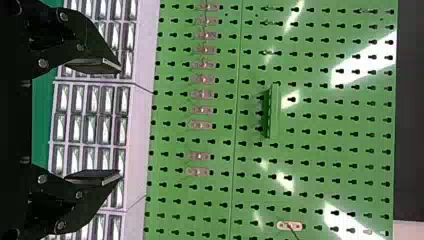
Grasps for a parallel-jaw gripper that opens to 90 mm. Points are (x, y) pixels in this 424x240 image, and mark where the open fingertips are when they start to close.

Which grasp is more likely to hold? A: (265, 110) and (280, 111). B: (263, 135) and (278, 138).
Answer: A

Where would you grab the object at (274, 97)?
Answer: [[264, 113], [280, 114]]

